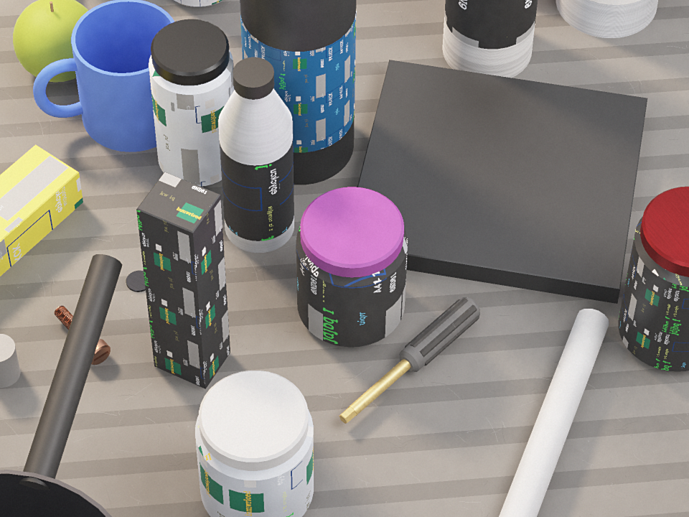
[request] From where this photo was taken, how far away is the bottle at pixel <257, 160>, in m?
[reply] about 1.53m
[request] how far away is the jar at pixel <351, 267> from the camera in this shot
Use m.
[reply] about 1.48m
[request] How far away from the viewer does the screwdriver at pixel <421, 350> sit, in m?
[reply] about 1.54m
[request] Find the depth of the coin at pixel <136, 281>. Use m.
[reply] about 1.60m
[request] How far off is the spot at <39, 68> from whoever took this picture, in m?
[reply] about 1.69m
